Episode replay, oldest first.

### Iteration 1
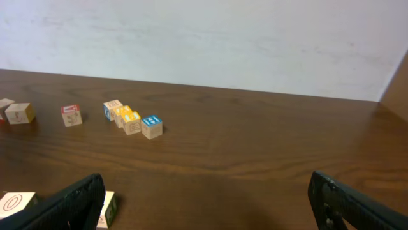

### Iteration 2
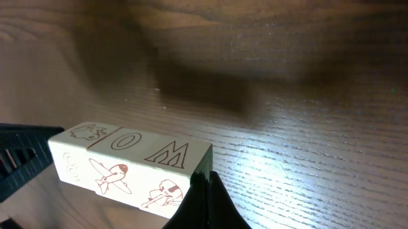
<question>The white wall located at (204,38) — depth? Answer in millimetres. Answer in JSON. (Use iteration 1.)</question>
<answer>{"result_mm": 552}</answer>
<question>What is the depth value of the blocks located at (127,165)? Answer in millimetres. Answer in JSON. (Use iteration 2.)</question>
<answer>{"result_mm": 99}</answer>
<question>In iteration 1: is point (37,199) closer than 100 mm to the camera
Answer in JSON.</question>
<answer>{"result": false}</answer>
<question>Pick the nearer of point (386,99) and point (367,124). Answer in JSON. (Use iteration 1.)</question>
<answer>{"result": "point (367,124)"}</answer>
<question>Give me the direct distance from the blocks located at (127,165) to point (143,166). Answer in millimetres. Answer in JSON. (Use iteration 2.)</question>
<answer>{"result_mm": 9}</answer>
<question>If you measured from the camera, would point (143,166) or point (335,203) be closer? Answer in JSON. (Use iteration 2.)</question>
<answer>{"result": "point (143,166)"}</answer>
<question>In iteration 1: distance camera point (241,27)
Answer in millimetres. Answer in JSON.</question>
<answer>{"result_mm": 537}</answer>
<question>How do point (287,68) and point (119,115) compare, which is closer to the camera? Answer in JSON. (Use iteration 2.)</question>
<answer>{"result": "point (287,68)"}</answer>
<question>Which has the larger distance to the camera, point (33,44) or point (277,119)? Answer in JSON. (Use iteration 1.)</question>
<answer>{"result": "point (33,44)"}</answer>
